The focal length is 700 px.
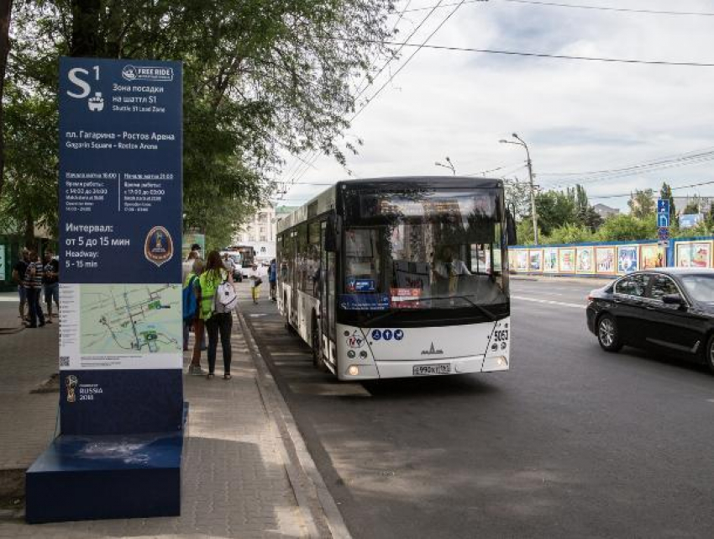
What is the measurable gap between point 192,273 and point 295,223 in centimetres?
391

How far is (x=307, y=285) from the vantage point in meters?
12.4

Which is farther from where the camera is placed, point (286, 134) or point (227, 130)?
point (286, 134)

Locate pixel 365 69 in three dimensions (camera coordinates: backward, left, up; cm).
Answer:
(-1485, -19, 426)

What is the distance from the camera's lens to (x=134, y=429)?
5383 mm

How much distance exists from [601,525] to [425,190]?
17.7 feet

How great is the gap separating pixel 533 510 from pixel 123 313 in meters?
3.37

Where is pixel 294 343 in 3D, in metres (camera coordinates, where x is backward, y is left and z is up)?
(-15.49, 1.39, -1.64)

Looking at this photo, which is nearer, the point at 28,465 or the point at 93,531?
the point at 93,531

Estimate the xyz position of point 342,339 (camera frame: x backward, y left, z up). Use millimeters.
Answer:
(-9023, 190, -902)

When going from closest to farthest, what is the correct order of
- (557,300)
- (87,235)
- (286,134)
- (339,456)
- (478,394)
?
(87,235), (339,456), (478,394), (286,134), (557,300)

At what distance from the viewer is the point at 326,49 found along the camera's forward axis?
48.1 feet

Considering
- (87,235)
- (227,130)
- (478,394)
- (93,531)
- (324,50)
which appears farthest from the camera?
(324,50)

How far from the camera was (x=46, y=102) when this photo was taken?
10891 mm

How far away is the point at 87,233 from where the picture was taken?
5.24m

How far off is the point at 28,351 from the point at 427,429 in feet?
28.1

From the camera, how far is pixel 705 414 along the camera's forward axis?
25.5 ft

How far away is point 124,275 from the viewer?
5.30m

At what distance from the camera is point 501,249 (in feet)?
30.9

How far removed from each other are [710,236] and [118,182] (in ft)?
121

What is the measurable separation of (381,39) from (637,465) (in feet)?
34.3

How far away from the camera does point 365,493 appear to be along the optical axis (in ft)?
18.1

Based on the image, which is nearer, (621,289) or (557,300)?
(621,289)
